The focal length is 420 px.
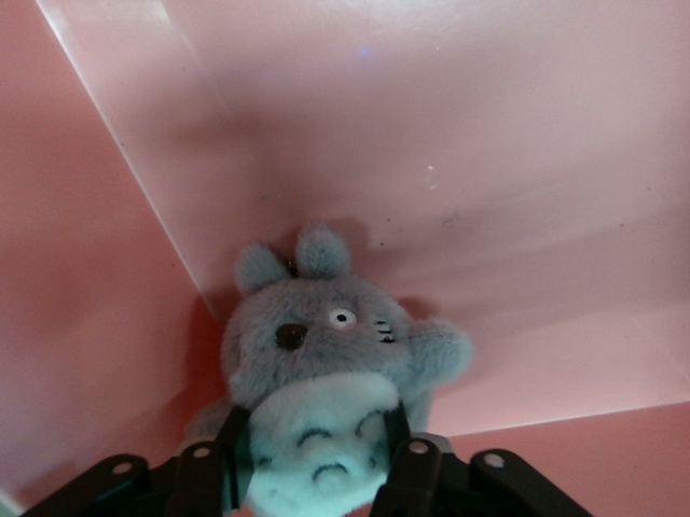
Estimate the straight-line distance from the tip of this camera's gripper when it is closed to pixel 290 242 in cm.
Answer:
6.9

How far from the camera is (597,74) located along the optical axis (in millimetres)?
135

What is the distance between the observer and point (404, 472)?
0.103 meters

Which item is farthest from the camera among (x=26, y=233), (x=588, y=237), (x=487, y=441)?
(x=487, y=441)

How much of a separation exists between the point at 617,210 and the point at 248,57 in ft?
0.477

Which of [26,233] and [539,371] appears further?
[539,371]

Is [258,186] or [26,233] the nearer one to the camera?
[26,233]

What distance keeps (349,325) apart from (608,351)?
134 mm

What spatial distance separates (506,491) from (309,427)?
54 millimetres

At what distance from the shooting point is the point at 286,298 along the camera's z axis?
0.467ft

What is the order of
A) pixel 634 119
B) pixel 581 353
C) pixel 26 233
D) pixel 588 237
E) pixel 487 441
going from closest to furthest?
pixel 26 233 < pixel 634 119 < pixel 588 237 < pixel 581 353 < pixel 487 441

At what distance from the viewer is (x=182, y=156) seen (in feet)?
0.511

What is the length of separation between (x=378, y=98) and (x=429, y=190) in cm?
3.8

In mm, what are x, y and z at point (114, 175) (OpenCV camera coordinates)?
(-86, -31, 153)

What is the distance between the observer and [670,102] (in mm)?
138

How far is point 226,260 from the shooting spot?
0.178 meters

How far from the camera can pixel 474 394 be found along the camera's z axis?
0.211m

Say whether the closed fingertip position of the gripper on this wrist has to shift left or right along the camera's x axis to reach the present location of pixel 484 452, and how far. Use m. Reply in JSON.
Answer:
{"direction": "right", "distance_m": 0.047}

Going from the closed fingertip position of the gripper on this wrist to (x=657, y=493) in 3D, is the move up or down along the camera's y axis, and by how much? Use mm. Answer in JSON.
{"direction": "down", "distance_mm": 43}

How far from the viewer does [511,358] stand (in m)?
0.197

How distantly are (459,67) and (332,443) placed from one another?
124 mm

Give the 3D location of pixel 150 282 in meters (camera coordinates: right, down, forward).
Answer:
(-0.077, 0.009, 0.162)

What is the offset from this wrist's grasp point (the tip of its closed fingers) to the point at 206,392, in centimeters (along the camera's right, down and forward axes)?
(-5.1, -0.2, 1.8)

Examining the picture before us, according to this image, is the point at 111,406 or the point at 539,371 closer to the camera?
the point at 111,406

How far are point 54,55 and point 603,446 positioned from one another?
0.281 meters

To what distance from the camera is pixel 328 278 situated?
0.154 metres

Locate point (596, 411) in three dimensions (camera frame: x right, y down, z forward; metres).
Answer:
(0.129, 0.078, 0.213)
